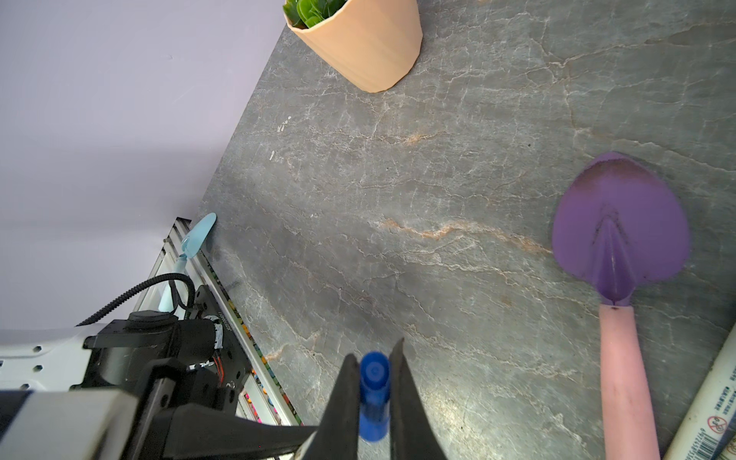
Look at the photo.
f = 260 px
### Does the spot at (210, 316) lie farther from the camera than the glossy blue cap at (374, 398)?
Yes

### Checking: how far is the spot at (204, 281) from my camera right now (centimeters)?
47.8 cm

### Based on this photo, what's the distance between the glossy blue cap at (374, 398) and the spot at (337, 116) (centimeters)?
36.9 cm

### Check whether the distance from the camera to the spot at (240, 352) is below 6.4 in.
No

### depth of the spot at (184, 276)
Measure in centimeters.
42.6 cm

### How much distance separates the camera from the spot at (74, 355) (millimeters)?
280 mm

